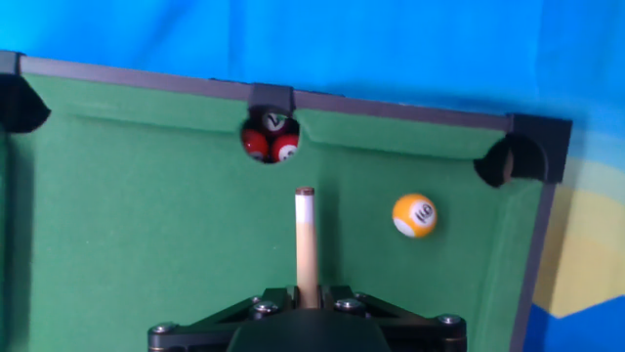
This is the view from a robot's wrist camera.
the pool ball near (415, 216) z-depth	10 in.
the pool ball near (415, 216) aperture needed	1 in.
